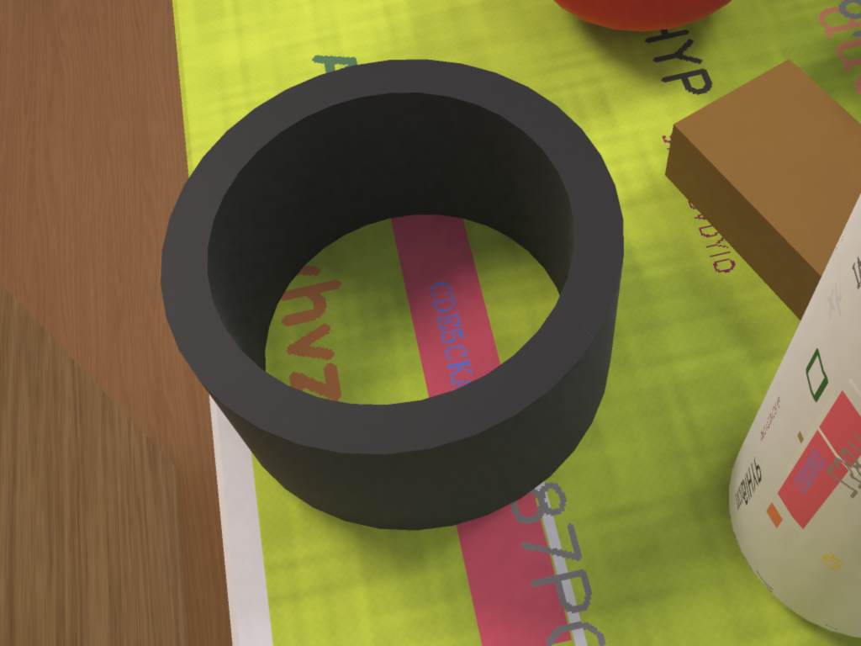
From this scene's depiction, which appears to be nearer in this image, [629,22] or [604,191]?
[604,191]

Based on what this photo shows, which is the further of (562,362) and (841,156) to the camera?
(841,156)

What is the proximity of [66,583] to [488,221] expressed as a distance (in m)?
0.62

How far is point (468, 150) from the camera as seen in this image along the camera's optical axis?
233 millimetres

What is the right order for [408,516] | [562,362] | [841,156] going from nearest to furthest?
[562,362], [408,516], [841,156]

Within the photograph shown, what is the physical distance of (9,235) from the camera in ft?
4.23

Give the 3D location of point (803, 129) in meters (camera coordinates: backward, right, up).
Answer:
(-0.238, 0.090, 0.047)

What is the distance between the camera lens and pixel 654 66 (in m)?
0.28

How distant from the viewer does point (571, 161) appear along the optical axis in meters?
0.21

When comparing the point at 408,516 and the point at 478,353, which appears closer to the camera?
the point at 408,516

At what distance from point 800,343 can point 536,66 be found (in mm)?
154

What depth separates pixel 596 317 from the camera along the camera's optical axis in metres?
0.19

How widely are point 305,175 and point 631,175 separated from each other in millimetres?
87

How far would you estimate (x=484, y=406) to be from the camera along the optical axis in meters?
0.18

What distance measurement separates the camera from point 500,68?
28.4 cm

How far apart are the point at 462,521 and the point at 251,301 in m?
0.07

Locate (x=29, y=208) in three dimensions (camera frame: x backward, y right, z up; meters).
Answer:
(-1.308, -0.532, 0.152)

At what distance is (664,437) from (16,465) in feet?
1.99

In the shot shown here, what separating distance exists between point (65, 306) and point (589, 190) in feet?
3.72

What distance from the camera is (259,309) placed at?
24.3 cm

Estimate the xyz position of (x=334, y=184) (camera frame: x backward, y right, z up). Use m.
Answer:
(-0.244, -0.024, 0.034)

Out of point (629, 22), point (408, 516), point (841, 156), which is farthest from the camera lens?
point (629, 22)

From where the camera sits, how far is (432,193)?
0.25m
